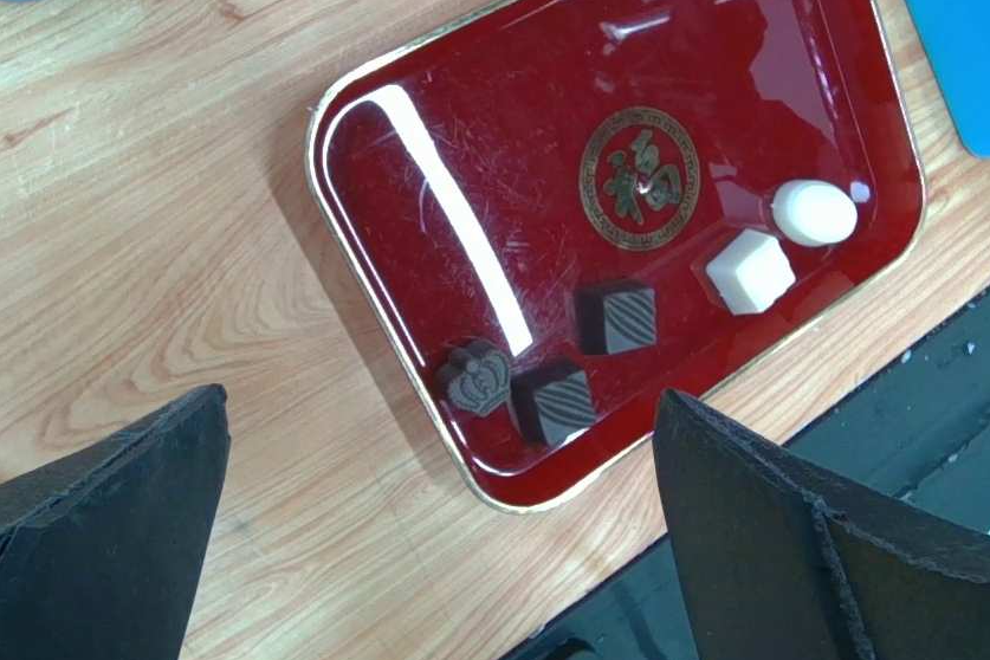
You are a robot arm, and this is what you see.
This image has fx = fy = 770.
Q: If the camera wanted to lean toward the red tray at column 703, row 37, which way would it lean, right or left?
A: Right.
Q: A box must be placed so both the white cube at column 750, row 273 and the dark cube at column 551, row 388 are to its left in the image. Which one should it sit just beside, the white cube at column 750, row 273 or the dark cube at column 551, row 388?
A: The white cube.
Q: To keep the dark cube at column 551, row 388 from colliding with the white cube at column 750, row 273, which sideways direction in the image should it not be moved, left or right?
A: Right.
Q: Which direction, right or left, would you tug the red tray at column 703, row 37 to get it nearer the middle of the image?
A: Left.
